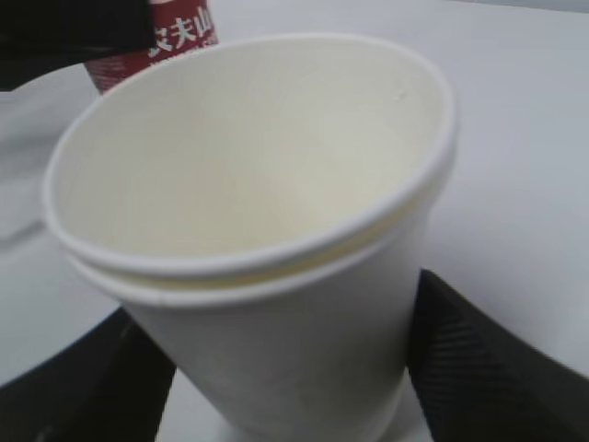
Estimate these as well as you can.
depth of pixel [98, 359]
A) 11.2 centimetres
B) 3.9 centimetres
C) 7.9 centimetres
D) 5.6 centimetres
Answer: C
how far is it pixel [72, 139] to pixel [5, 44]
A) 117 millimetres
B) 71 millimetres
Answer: A
